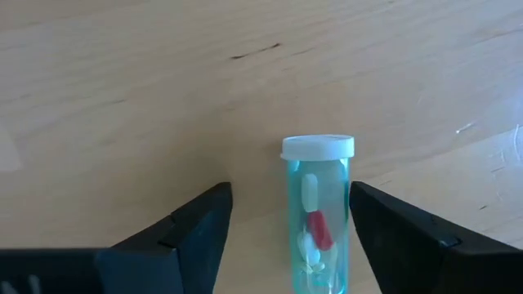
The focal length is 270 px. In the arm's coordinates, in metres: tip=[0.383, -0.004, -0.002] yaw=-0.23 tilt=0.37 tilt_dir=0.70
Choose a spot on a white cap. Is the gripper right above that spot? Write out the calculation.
White cap: pixel (313, 147)
Spot straight below the gripper: (288, 195)
Offset right in the picture ≈ 0.004 m
Offset up in the picture ≈ 0.021 m
Picture right, in the arm's axes = (cos(yaw), sin(yaw)) = (cos(-0.23), sin(-0.23)) = (0.974, -0.228)
Picture up, in the arm's axes = (-sin(yaw), cos(yaw)) = (0.228, 0.974)
Move = offset right · picture right + offset up · picture up = 0.004 · (0.974, -0.228) + 0.021 · (0.228, 0.974) = (0.009, 0.020) m
Goal = tip + move = (0.383, -0.004) + (0.009, 0.020) = (0.392, 0.016) m
Length of the move = √(0.009² + 0.020²) = 0.022 m
Lined up (within 0.02 m)? 0.022 ≥ 0.02, so no
